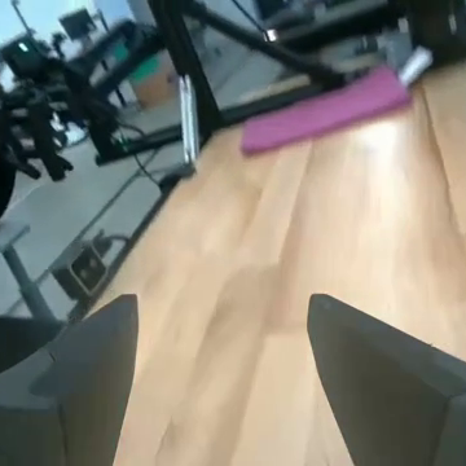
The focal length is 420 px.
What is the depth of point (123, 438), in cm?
28.0
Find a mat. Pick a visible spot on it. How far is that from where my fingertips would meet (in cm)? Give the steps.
Where the fingertips would meet: at (230, 305), depth ≈ 10.9 cm
Mat: at (329, 108), depth ≈ 60.4 cm
Forward = object depth − fingertip depth = 60.4 − 10.9 = 49.5 cm
Right of the fingertips ≈ 19.2 cm
Down from the fingertips ≈ -20.1 cm
Total distance = √(forward² + right² + down²) = √(49.5² + 19.2² + (-20.1)²) = 56.8 cm
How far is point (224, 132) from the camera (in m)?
0.75
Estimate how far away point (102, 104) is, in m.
0.85
